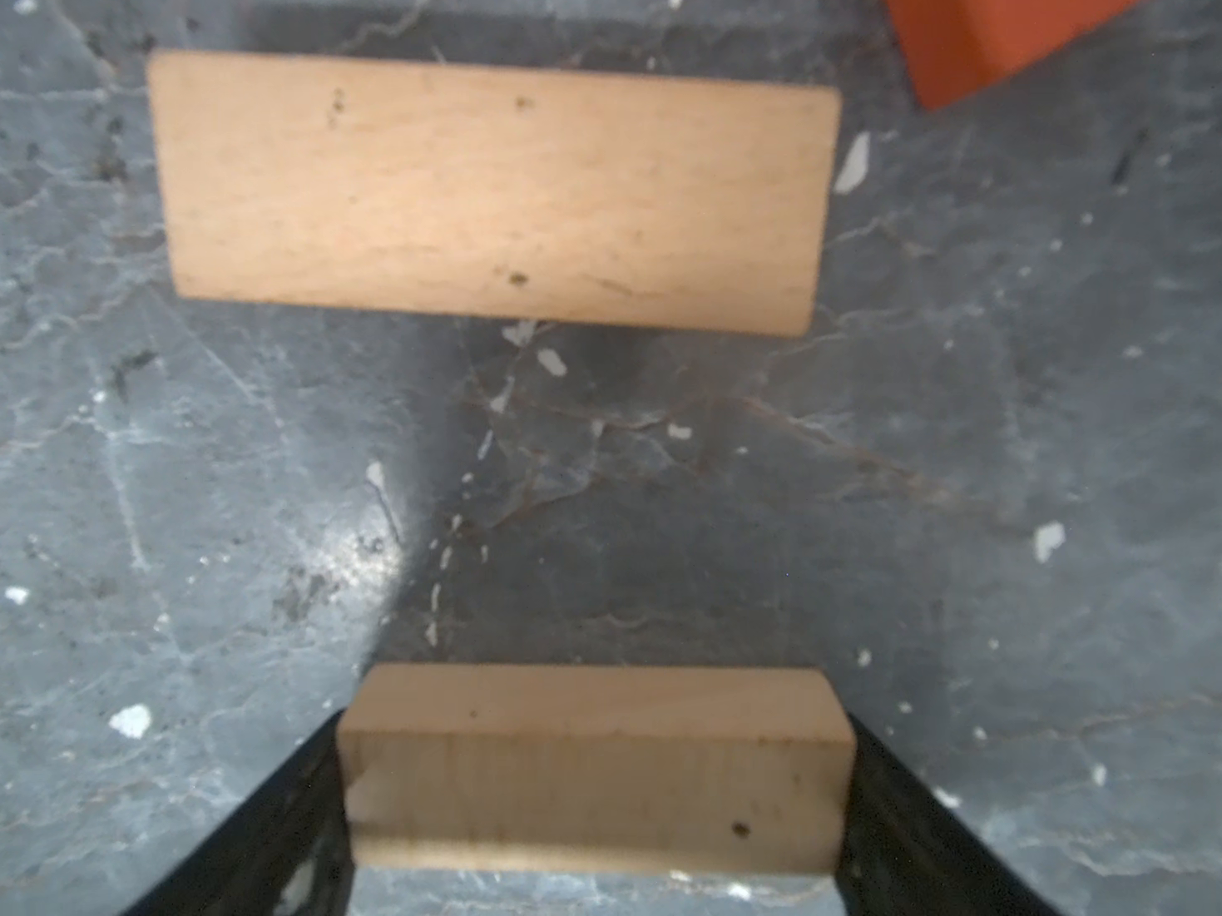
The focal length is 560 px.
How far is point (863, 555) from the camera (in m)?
0.087
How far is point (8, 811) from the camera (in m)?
0.105
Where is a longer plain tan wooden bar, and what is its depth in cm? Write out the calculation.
Position in the image: (506, 768)
Opposite edges: (341, 765), (850, 772)
Apparent size = √((850 − 341)² + (772 − 765)²) = 509 px
Actual size ≈ 7.1 cm
Depth = focal length × actual size / apparent size = 560 × 7.1 / 509 = 7.8 cm
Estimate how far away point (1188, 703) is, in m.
0.092
